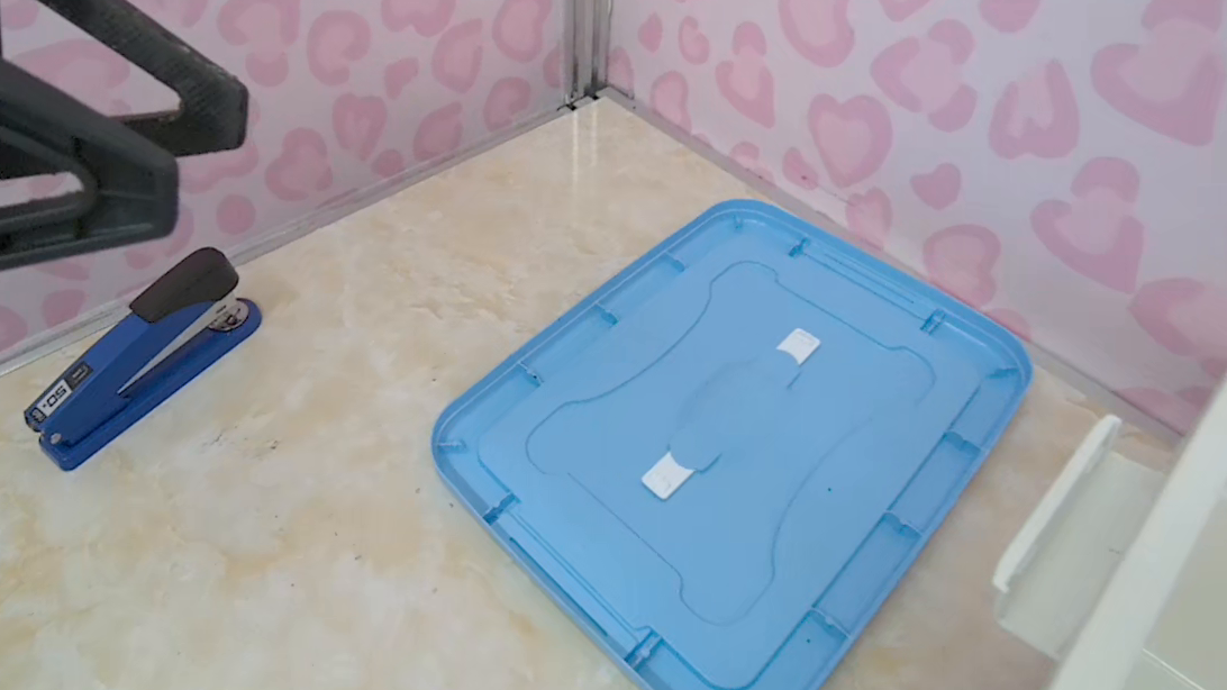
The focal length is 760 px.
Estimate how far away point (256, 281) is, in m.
0.57
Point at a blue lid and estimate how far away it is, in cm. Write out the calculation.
Location: (718, 455)
Opposite edges: (566, 314), (902, 572)
Apparent size = √((902 − 566)² + (572 − 314)²) = 424 px
Physical size ≈ 24.9 cm
Depth = focal length × physical size ÷ apparent size = 760 × 24.9 ÷ 424 = 44.6 cm
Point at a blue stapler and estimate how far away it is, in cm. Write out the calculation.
Location: (185, 325)
Opposite edges: (113, 327), (167, 396)
Apparent size = √((167 − 113)² + (396 − 327)²) = 88 px
Physical size ≈ 5.3 cm
Depth = focal length × physical size ÷ apparent size = 760 × 5.3 ÷ 88 = 45.8 cm
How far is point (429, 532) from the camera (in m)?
0.43
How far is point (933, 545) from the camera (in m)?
0.41
